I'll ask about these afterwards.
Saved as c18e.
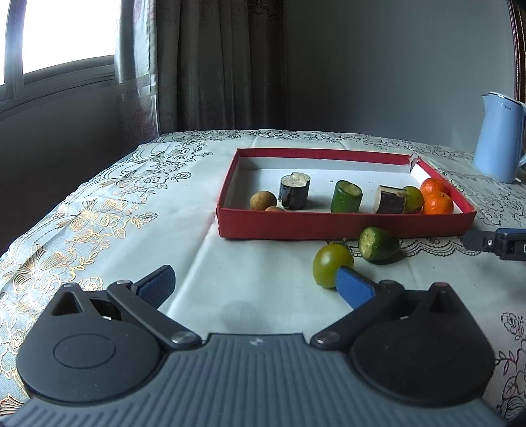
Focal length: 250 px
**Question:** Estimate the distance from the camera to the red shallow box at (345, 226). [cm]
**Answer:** 22.2 centimeters.

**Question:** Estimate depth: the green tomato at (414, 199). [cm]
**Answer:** 25.9 centimeters.

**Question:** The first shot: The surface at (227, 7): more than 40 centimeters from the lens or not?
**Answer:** Yes.

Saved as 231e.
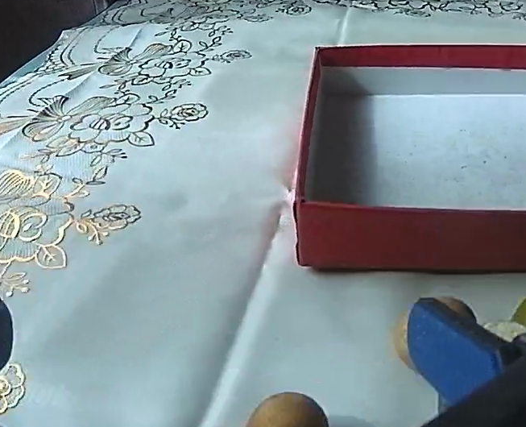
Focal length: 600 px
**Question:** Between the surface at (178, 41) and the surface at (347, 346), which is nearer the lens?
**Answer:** The surface at (347, 346).

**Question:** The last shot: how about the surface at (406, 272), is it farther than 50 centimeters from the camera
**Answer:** No.

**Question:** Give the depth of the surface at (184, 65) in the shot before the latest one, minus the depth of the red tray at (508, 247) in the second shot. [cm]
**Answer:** 41.3 centimeters.

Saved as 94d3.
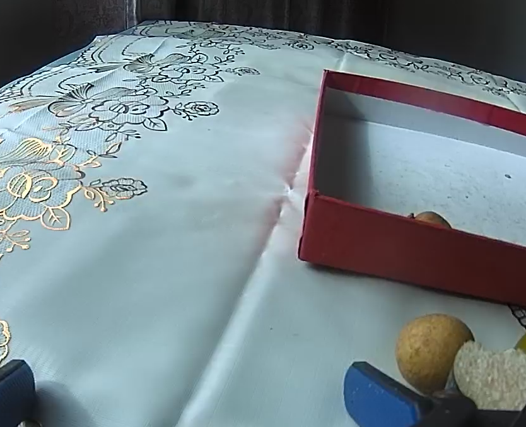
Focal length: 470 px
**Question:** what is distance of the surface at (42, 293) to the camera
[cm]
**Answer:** 17.3 centimeters.

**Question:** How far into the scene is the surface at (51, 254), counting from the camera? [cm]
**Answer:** 19.3 centimeters.

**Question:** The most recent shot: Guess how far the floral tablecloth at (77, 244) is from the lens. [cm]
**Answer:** 20.1 centimeters.

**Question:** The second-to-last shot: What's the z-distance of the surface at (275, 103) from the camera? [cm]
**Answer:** 40.4 centimeters.

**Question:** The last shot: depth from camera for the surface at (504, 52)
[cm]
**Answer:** 108.6 centimeters.

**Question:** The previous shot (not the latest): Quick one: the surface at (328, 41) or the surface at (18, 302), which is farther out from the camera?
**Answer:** The surface at (328, 41).

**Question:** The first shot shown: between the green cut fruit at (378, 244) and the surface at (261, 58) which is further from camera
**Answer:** The surface at (261, 58).

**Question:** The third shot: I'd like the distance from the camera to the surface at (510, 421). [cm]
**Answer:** 8.8 centimeters.

